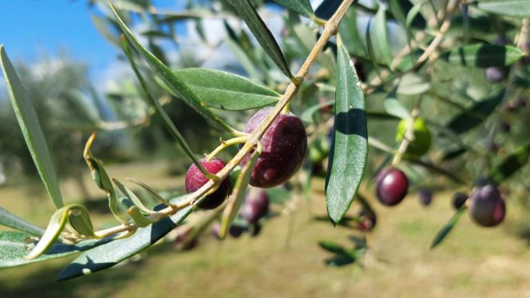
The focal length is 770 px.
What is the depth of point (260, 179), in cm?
21.5
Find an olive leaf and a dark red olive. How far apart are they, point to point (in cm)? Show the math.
Olive leaf: pixel (346, 141), depth ≈ 22.3 cm
Dark red olive: pixel (277, 149), depth ≈ 21.7 cm
Difference in the image plane ≈ 2.0 cm
Depth difference = 22.3 - 21.7 = 0.6 cm
Distance = √(difference in the image plane² + depth difference²) = √(2.0² + 0.6²) = 2.1 cm
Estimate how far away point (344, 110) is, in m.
0.231
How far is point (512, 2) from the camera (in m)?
0.320
